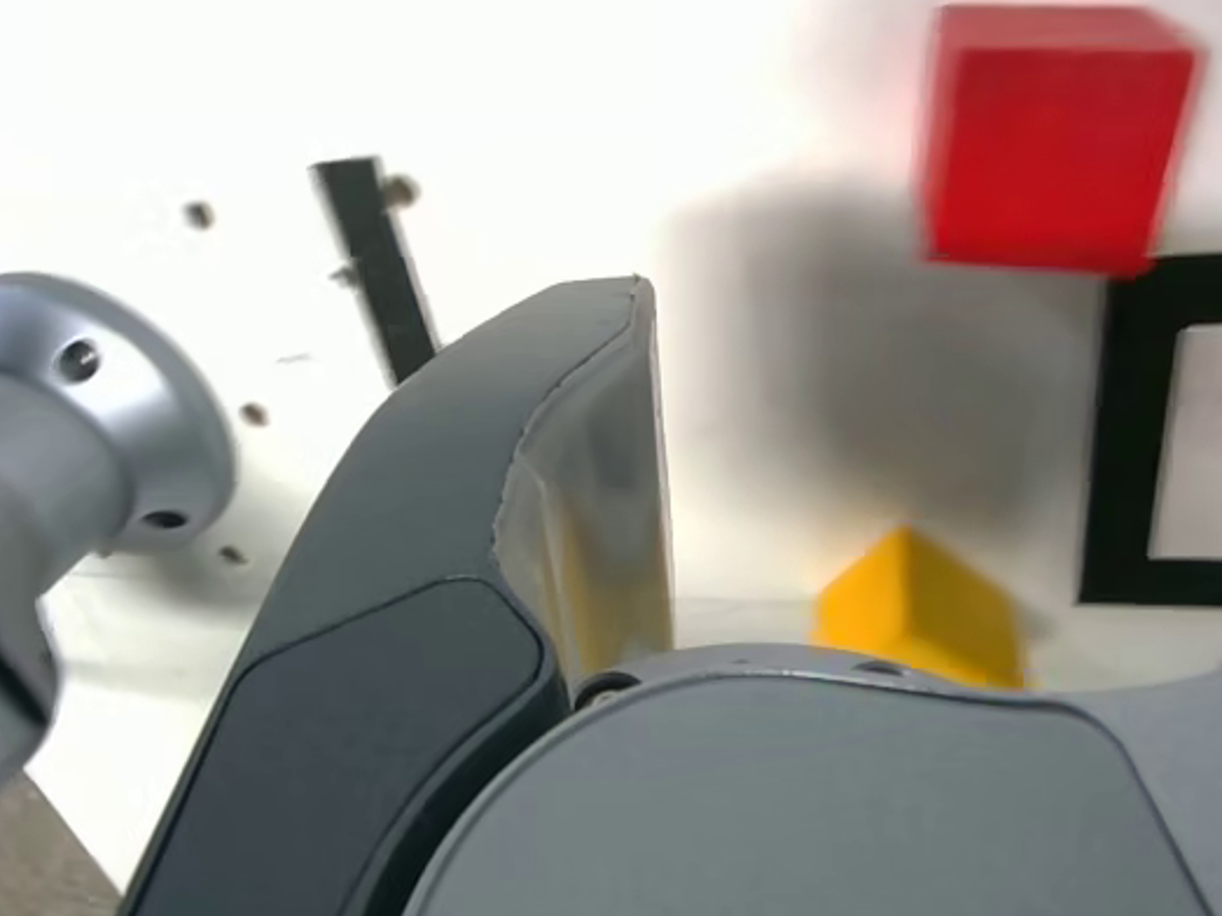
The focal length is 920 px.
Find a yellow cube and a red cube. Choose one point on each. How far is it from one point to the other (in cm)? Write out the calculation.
Yellow cube: pixel (926, 606), depth: about 23.8 cm
Red cube: pixel (1054, 132), depth: about 15.5 cm
Offset across the image: about 10.2 cm
Depth offset = 23.8 - 15.5 = 8.3 cm
Distance = sqrt(offset across the image^2 + depth offset^2) = sqrt(10.2^2 + 8.3^2) = 13.2 cm
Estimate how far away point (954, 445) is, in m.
0.24
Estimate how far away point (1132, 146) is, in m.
0.15
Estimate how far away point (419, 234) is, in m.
0.24
